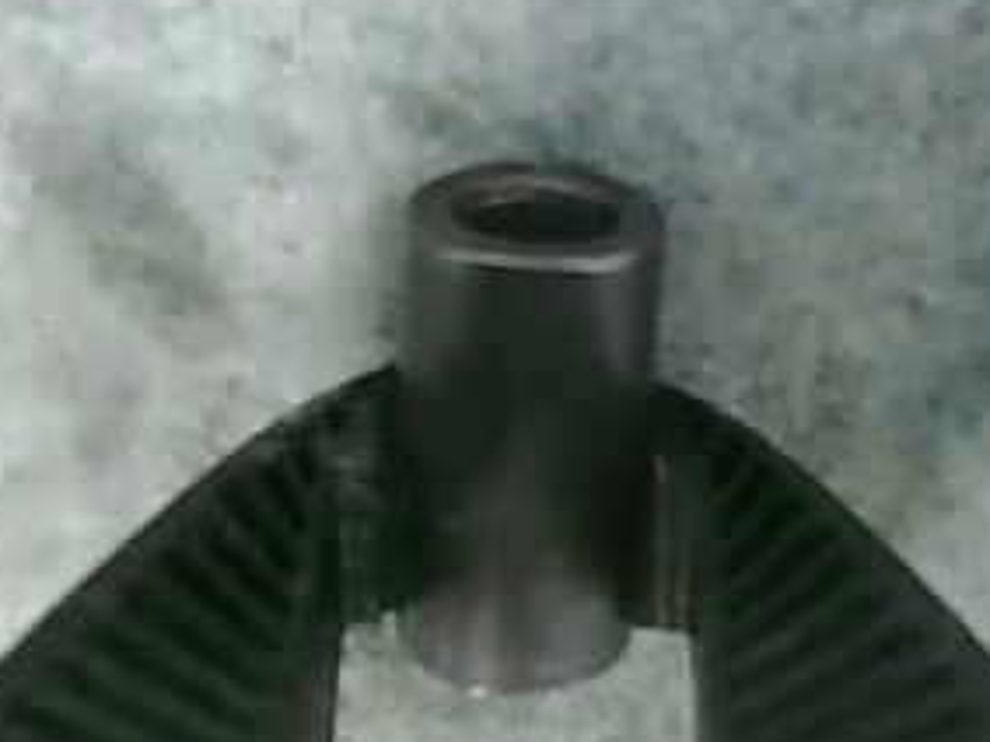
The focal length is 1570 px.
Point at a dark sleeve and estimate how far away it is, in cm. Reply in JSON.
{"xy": [533, 299], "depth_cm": 10.2}
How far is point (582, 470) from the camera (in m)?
0.108
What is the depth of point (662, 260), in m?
0.111
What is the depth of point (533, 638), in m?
0.111
